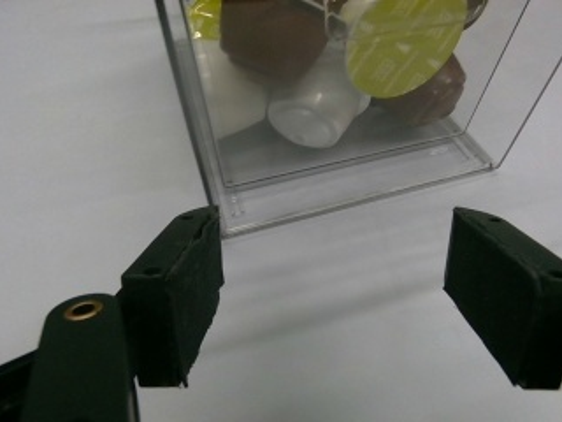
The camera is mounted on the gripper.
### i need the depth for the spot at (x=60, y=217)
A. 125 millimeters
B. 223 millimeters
B

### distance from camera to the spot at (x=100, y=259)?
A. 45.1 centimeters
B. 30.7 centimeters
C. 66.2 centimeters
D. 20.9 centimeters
D

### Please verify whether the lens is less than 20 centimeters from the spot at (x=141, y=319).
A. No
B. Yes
B

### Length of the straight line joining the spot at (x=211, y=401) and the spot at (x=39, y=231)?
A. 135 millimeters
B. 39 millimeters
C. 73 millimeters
A

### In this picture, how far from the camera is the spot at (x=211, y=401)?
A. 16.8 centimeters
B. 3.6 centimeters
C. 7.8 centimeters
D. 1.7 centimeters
A

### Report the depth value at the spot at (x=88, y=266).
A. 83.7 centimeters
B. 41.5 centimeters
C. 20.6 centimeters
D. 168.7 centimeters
C

